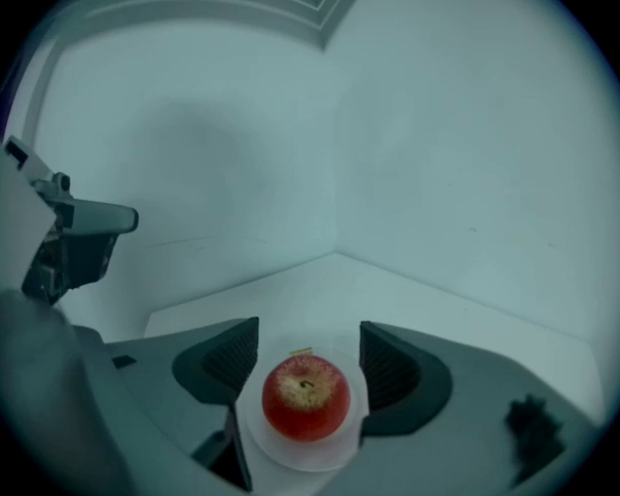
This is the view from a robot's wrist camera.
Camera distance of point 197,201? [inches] 12.5 inches
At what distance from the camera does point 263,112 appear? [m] 0.342 metres
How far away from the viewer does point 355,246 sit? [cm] 51.8 centimetres
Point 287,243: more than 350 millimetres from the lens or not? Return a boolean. true
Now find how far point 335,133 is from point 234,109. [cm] 33.5 centimetres
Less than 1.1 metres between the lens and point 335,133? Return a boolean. true
